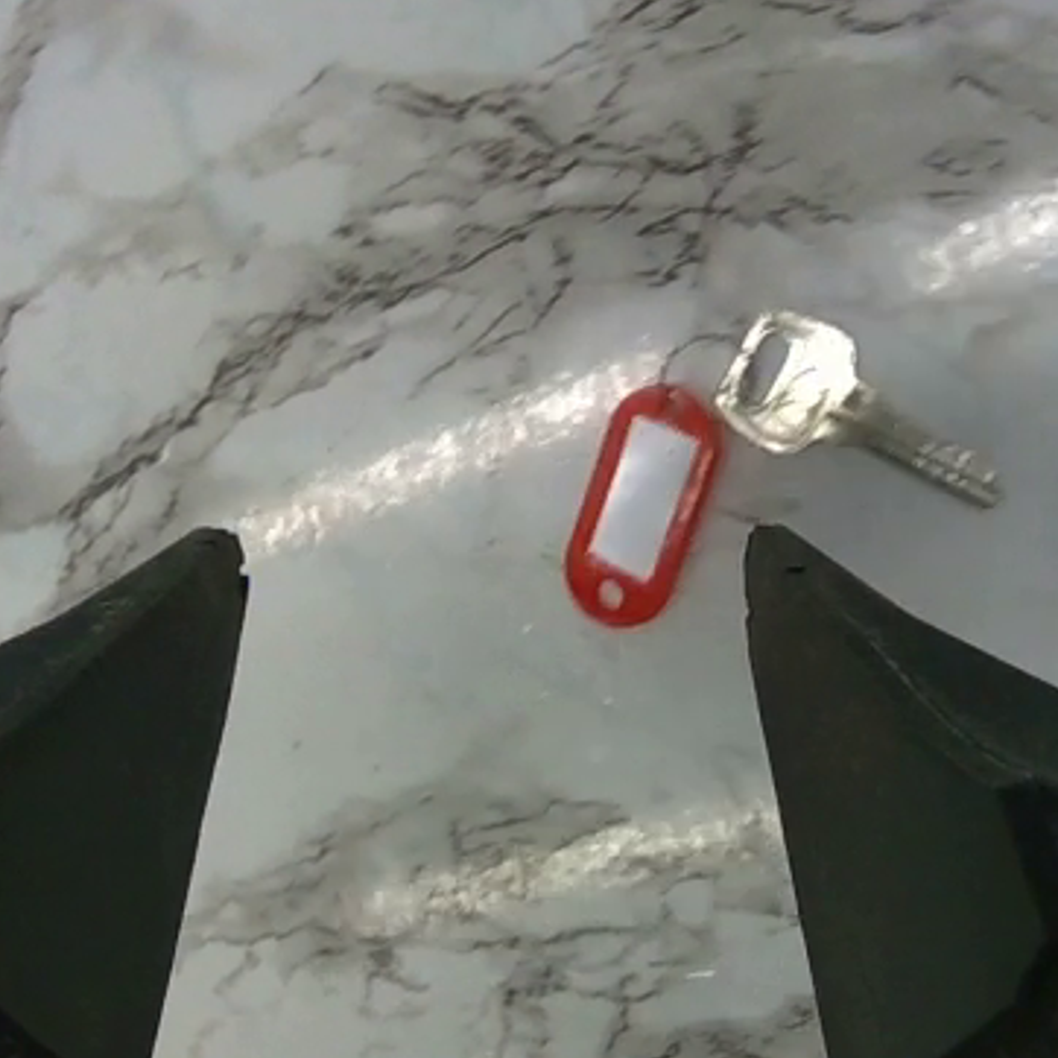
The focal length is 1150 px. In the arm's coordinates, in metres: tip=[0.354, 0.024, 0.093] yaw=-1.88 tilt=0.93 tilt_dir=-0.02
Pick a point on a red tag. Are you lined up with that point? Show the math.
Red tag: pixel (659, 457)
Spot straight below the gripper: (646, 508)
Error right in the picture ~ 0.003 m
Error up in the picture ~ 0.009 m
Picture right, in the arm's axes = (cos(yaw), sin(yaw)) = (cos(-1.88), sin(-1.88)) = (-0.304, -0.953)
Picture up, in the arm's axes = (-sin(yaw), cos(yaw)) = (0.953, -0.304)
Move = error right * picture right + error up * picture up = 0.003 * (-0.304, -0.953) + 0.009 * (0.953, -0.304) = (0.008, -0.006) m
New position = tip + move = (0.354, 0.024) + (0.008, -0.006) = (0.362, 0.018) m
Distance to move = sqrt(0.008**2 + (-0.006)**2) = 0.010 m
Lined up (within 0.02 m)? 0.010 < 0.02, so yes
